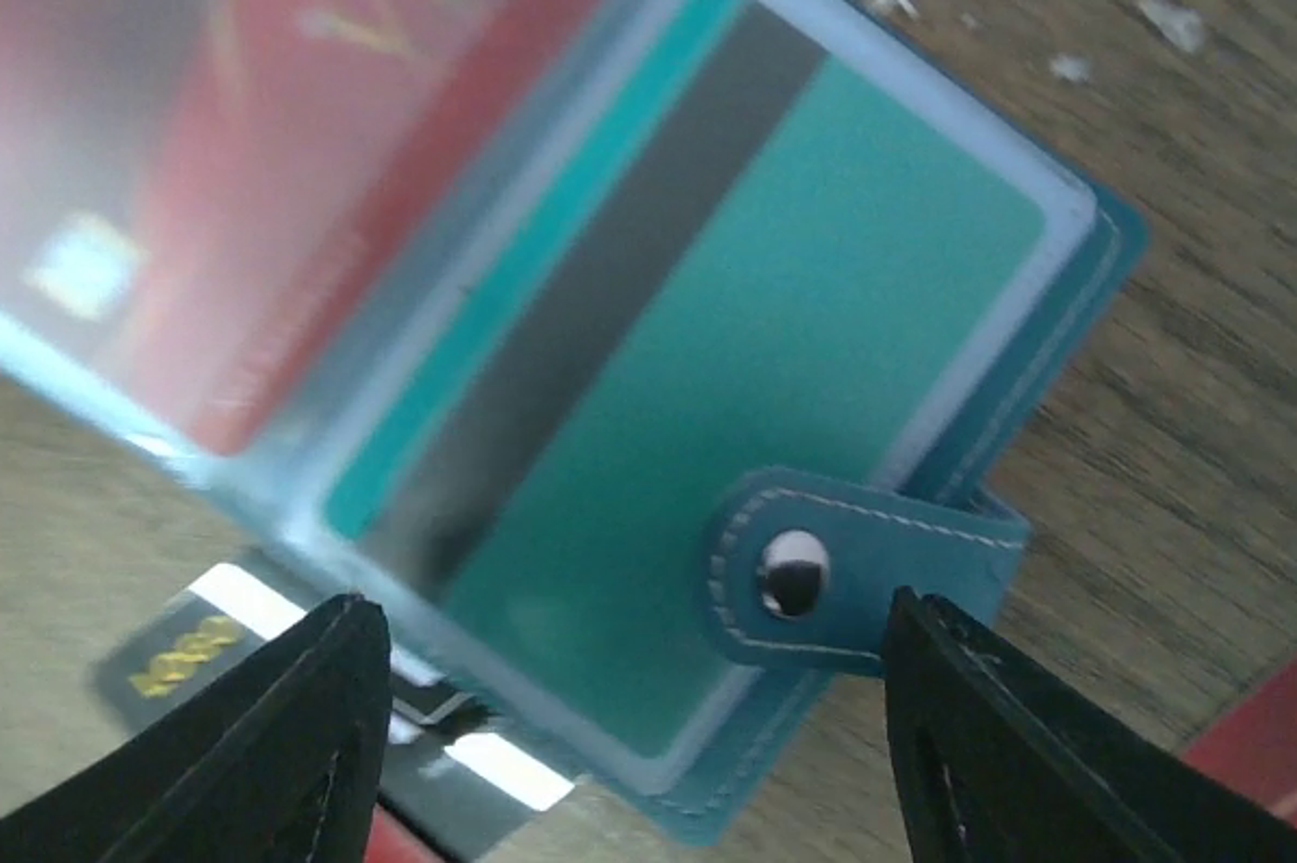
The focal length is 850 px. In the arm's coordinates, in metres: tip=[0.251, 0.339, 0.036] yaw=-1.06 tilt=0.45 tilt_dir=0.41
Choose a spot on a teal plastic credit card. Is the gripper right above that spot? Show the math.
Teal plastic credit card: pixel (768, 272)
Where the gripper would land: (632, 618)
Gap right in the image ≈ 0.016 m
Gap up in the image ≈ 0.044 m
Image right, in the arm's axes = (cos(yaw), sin(yaw)) = (cos(-1.06), sin(-1.06)) = (0.489, -0.872)
Image up, in the arm's axes = (-sin(yaw), cos(yaw)) = (0.872, 0.489)
Move = gap right * image right + gap up * image up = 0.016 * (0.489, -0.872) + 0.044 * (0.872, 0.489) = (0.046, 0.008) m
New position = tip + move = (0.251, 0.339) + (0.046, 0.008) = (0.297, 0.347) m
Length of the move = sqrt(0.046^2 + 0.008^2) = 0.047 m
Lined up (within 0.02 m)? 0.047 >= 0.02, so no
